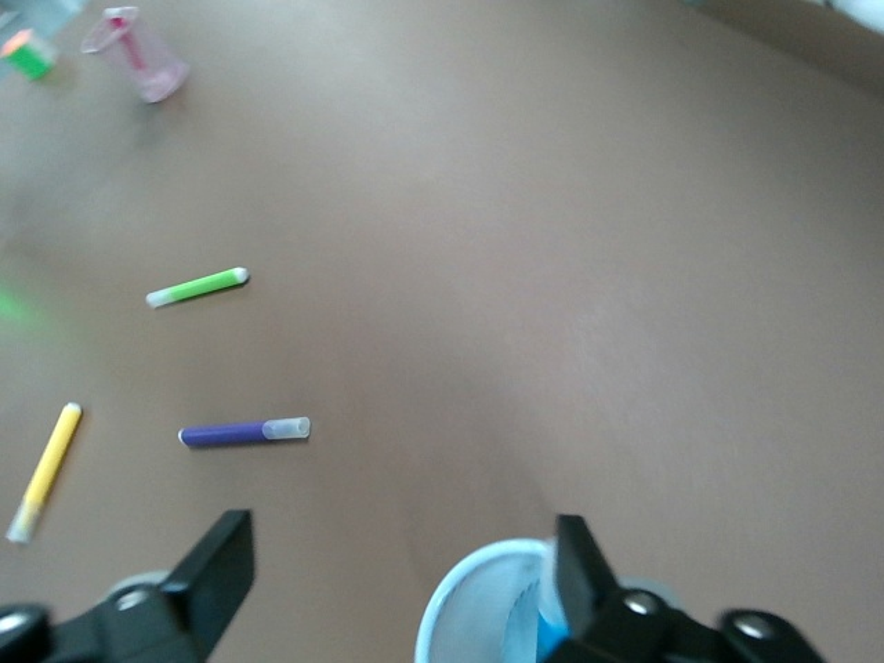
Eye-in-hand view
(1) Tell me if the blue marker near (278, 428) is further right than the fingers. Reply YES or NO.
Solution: NO
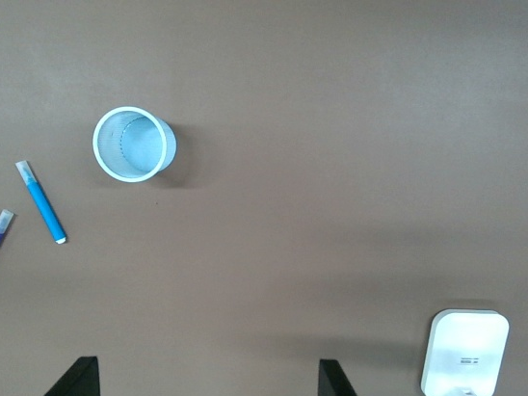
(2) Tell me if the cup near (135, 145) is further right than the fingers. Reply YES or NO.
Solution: NO
